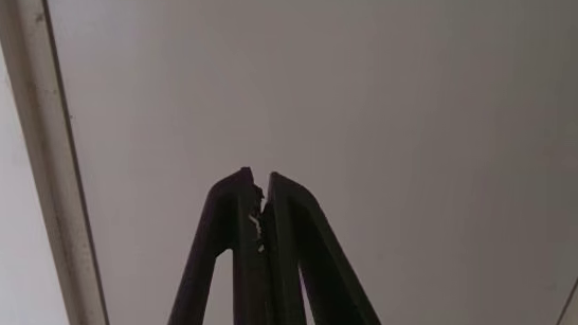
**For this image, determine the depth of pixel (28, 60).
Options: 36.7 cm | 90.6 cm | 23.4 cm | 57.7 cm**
57.7 cm

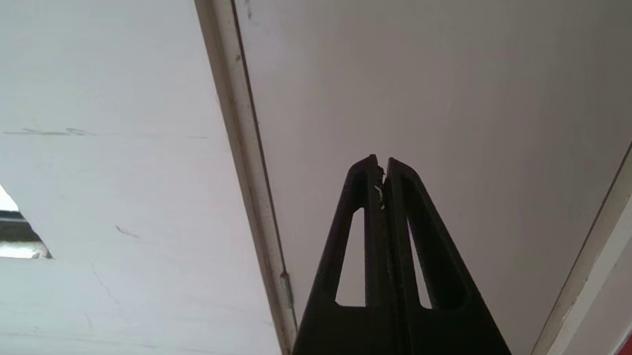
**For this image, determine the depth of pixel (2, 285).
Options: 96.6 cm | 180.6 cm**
96.6 cm

